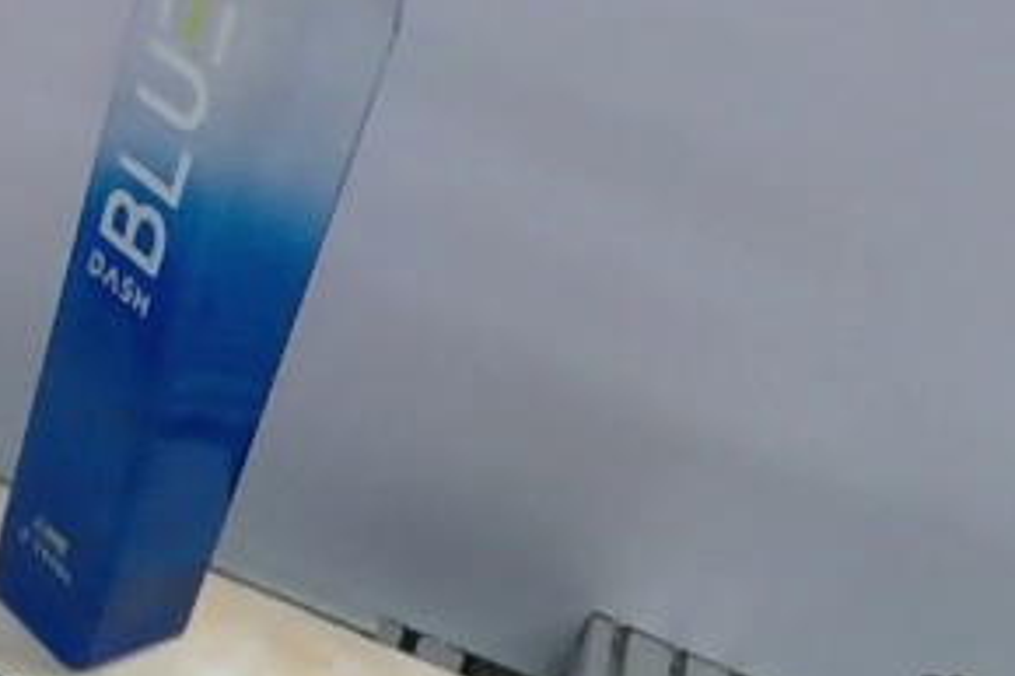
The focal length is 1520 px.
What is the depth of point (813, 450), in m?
0.656
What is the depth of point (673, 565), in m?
0.697
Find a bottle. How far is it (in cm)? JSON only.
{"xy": [264, 22], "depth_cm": 43.9}
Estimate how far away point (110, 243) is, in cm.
49.4
